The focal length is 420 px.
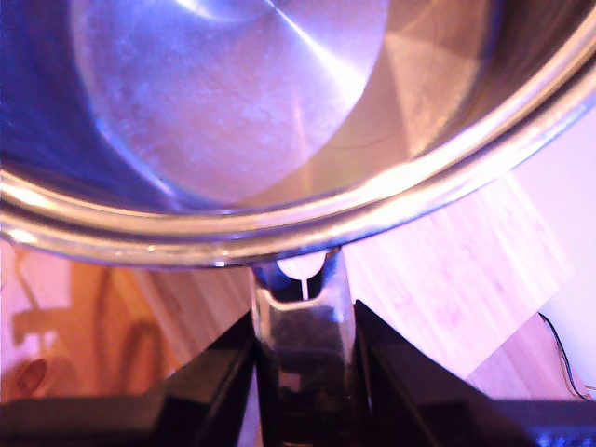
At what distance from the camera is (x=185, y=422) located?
0.063m

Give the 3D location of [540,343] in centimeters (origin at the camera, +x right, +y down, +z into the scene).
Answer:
(26.5, 13.4, 47.7)

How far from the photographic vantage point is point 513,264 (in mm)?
299

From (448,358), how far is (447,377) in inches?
7.34

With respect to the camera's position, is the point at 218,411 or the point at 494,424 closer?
the point at 494,424

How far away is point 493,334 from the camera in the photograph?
273mm

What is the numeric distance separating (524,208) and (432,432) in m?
0.303

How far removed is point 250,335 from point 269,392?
0.73 inches

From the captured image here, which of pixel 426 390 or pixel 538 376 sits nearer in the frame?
pixel 426 390

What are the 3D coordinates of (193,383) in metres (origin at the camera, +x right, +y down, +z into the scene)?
(-0.022, 0.031, 0.083)

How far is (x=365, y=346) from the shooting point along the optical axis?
0.344ft

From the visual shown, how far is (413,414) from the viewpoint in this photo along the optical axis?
76 mm

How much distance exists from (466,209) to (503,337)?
0.088 metres

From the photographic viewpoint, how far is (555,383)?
1.528 feet

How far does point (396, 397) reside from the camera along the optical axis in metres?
0.085

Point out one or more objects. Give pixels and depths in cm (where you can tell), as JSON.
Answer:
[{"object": "pot", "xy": [233, 92]}, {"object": "plank", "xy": [466, 278], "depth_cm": 27.9}]

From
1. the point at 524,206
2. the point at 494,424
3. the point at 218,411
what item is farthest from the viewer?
the point at 524,206

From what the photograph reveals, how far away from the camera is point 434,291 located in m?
0.268
